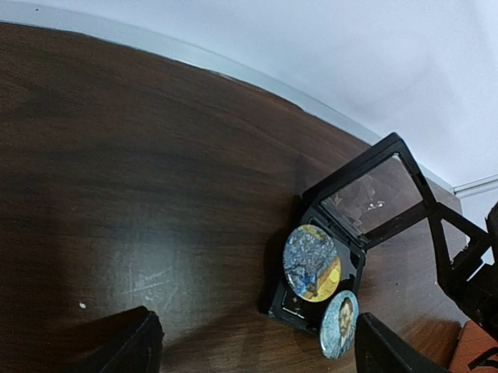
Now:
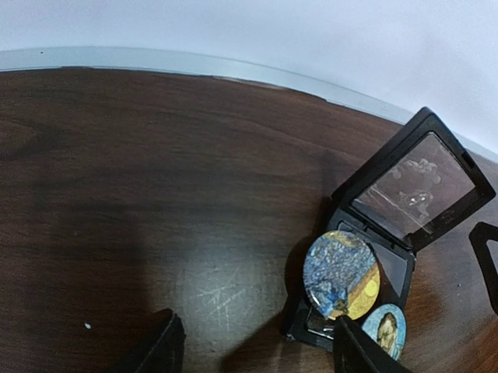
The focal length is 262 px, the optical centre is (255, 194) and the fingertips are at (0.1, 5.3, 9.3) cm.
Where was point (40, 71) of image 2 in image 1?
[40, 29]
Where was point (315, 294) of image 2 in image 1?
[292, 277]
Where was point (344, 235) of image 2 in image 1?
[314, 229]
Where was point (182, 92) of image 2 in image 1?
[183, 81]
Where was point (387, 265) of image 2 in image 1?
[343, 258]
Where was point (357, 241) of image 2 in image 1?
[324, 235]
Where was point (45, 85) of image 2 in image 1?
[45, 47]
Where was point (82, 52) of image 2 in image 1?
[80, 19]
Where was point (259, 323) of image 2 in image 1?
[241, 302]
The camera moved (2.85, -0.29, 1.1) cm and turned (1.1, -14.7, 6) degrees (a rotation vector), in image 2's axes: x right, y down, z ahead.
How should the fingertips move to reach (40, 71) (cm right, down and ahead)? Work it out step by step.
In image 1: (40, 29)
Lens distortion: noticeable, but triangulation still works here
Without the rotation = (40, 29) rotated by (-1.1, 14.7, -6) degrees = (124, 77)
Disparity in x = 124 - 40 = 84 px
Pixels from centre = 124 - 255 = -131 px
Depth = (focal length * move right - pixels from centre * move ahead) / disparity = (262 * 2.85 - (-131) * 1.1) / 84 = (746.7 - (-144.1)) / 84 = 890.8 / 84 = 10.6 cm
Right of the camera: about -12.6 cm
Down from the camera: about -7.2 cm
Offset = (right, down, depth) - fingertips = (-12.6, -7.2, 10.6) - (0.1, 5.3, 9.3) = (-12.7, -12.5, 1.3) cm
Would the fingertips close on that exact spot? no
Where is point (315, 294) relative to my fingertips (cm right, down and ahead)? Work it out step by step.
In image 1: (292, 277)
Lens distortion: small
Without the rotation = (292, 277) rotated by (-1.1, 14.7, -6) degrees = (375, 281)
Disparity in x = 375 - 315 = 60 px
Pixels from centre = 375 - 255 = 120 px
Depth = (focal length * move right - pixels from centre * move ahead) / disparity = (262 * 2.85 - 120 * 1.1) / 60 = (746.7 - 132) / 60 = 614.7 / 60 = 10.2 cm
Right of the camera: about 2.5 cm
Down from the camera: about 4.2 cm
Offset = (right, down, depth) - fingertips = (2.5, 4.2, 10.2) - (0.1, 5.3, 9.3) = (2.4, -1.1, 0.9) cm
Would the fingertips close on that exact spot? maybe
